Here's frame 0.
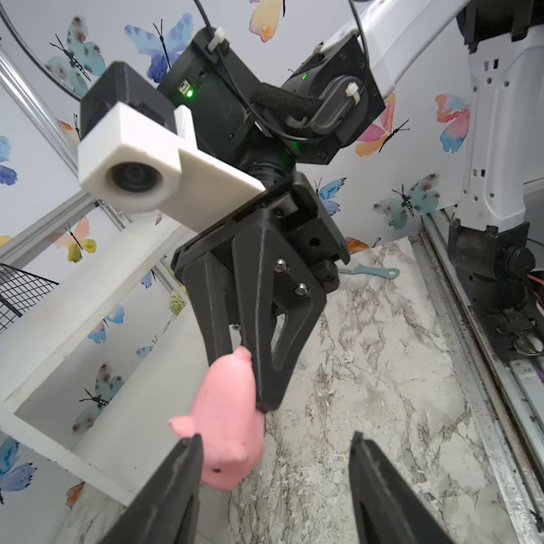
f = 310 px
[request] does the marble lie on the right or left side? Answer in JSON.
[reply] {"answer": "right"}
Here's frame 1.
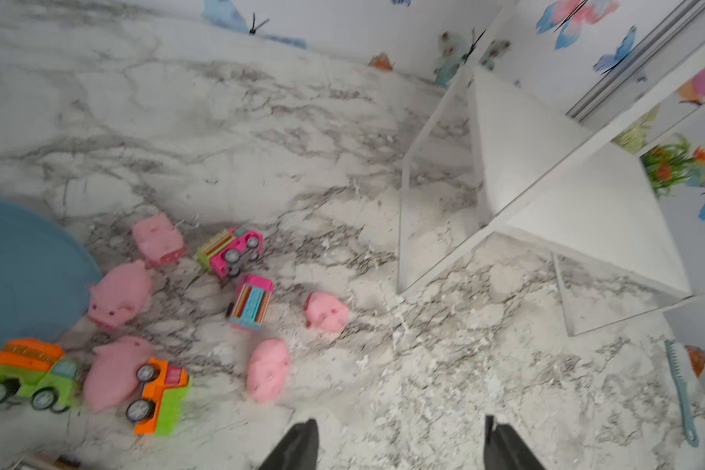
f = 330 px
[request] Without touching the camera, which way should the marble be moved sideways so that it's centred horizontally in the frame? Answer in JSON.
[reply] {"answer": "right"}
